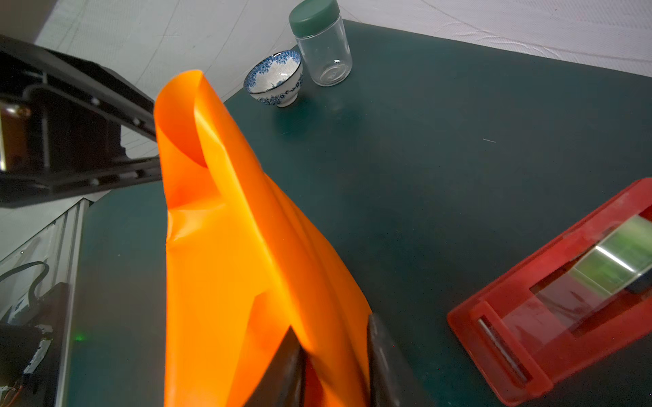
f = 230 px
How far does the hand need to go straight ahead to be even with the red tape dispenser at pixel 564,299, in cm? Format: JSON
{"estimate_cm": 3.1}

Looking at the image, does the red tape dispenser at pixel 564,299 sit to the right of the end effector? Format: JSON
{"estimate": true}

